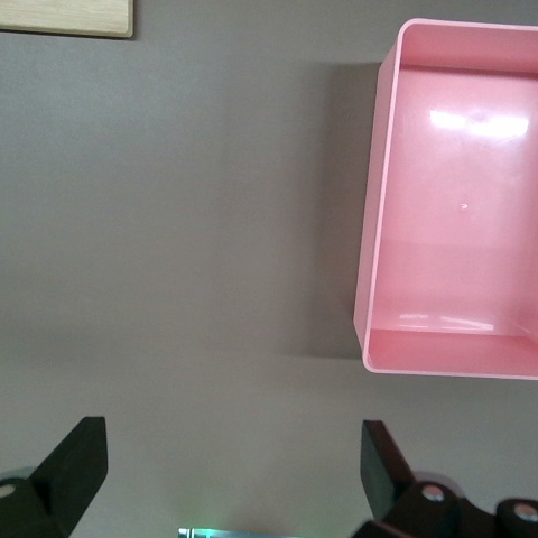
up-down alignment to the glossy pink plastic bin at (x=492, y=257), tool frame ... up by 3.5 centimetres
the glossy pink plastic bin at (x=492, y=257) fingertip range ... 44.9 centimetres
